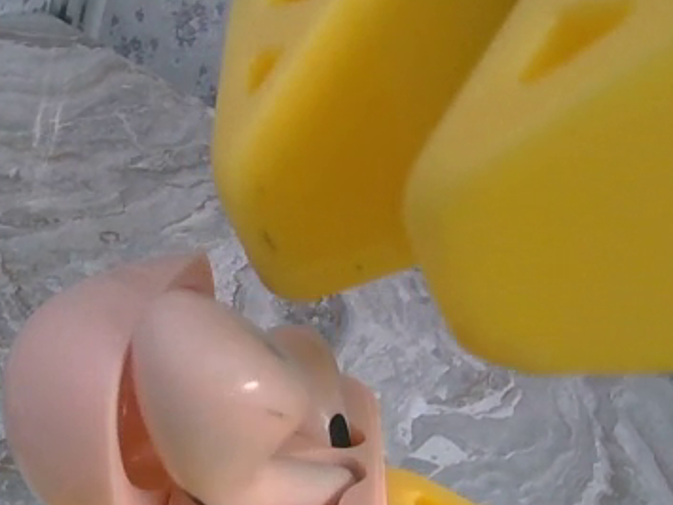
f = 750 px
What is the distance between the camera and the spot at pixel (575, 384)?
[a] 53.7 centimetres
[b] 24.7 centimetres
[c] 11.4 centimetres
a
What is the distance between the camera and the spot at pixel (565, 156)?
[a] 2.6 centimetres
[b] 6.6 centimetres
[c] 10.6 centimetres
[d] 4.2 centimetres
d
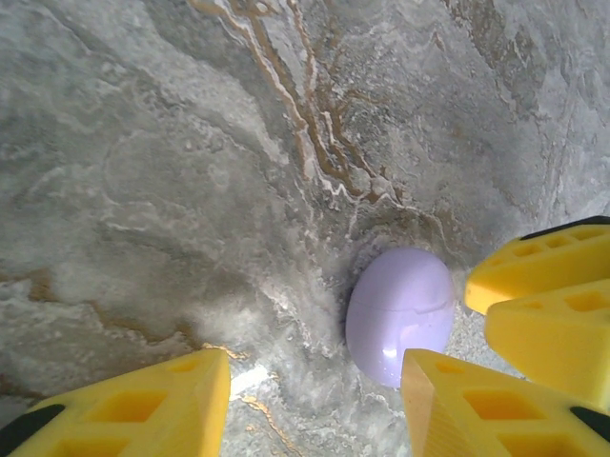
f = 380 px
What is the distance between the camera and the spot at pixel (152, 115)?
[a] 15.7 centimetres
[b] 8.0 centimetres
b
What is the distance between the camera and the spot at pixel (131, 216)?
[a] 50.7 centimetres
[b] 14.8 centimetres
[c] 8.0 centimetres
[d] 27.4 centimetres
c
